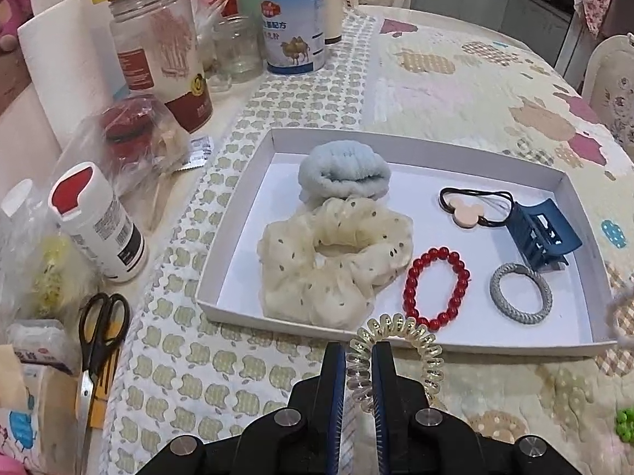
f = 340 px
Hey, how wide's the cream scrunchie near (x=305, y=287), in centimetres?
The cream scrunchie near (x=305, y=287): about 11.4 cm.
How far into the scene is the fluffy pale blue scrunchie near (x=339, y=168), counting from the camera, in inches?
Its depth is about 10.9 in.
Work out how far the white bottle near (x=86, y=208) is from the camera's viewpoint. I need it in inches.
Maybe 7.3 in.
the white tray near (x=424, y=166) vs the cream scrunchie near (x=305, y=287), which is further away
Probably the white tray.
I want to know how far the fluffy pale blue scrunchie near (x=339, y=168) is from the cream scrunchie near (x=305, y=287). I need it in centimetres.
~10.9 cm
